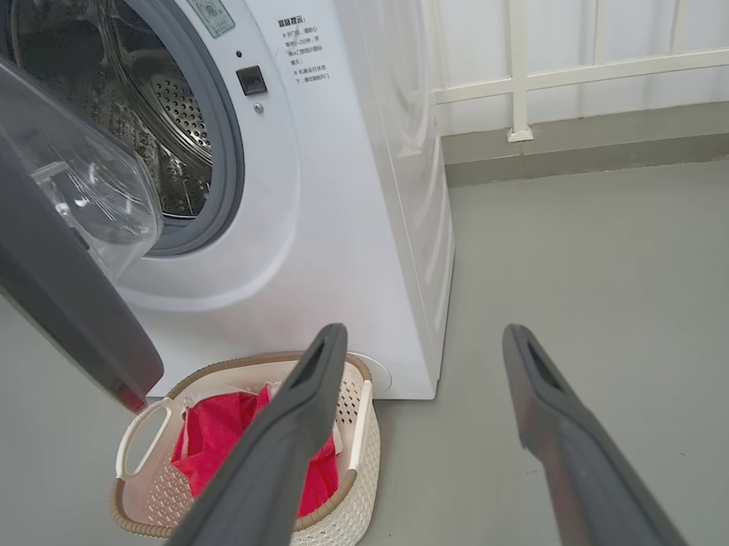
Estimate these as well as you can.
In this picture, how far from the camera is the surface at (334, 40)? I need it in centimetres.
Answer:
28.4 centimetres
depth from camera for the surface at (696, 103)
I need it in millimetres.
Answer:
917 millimetres
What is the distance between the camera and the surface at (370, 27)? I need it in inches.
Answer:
13.2 inches
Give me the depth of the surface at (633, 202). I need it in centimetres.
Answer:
77.2 centimetres
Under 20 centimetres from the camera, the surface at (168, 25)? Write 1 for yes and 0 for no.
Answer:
0
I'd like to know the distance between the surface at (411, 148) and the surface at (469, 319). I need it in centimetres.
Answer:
31.8 centimetres
